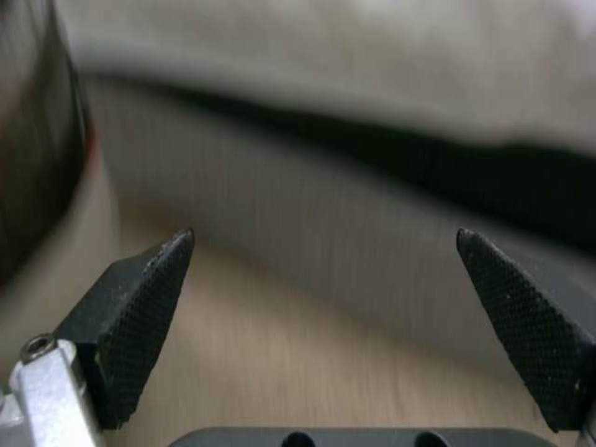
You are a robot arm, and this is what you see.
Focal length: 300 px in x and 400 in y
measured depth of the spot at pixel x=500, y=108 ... 30 cm.
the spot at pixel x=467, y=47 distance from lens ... 28 cm.
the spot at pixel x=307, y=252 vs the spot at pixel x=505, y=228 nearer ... The spot at pixel x=505, y=228.
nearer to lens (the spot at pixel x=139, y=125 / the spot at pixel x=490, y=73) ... The spot at pixel x=490, y=73.
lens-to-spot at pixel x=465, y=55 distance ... 28 cm.
